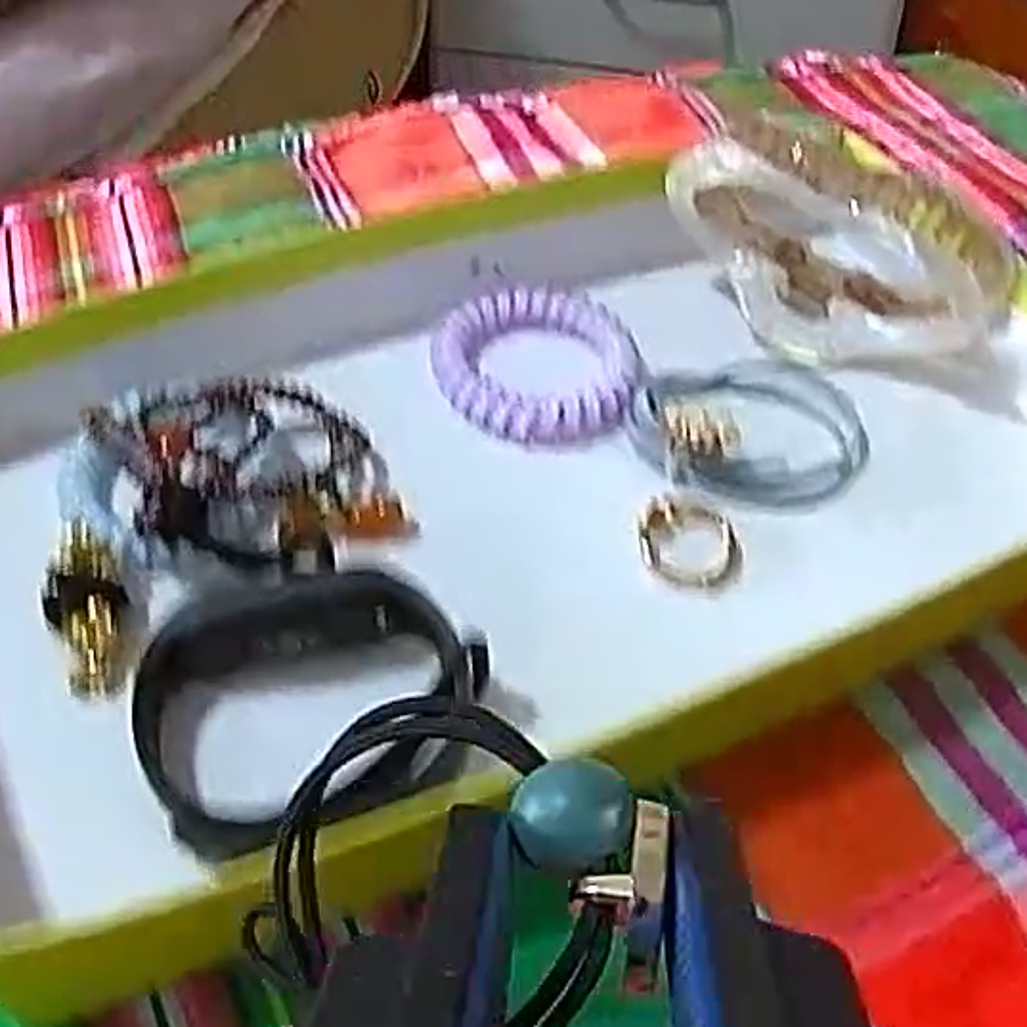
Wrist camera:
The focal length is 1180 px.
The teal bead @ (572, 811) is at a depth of 4.7 in.
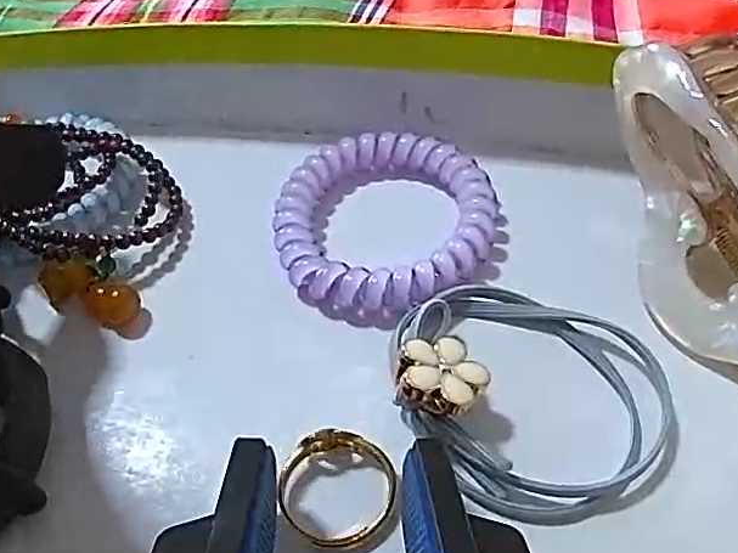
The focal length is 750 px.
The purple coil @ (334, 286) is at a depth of 6.2 in.
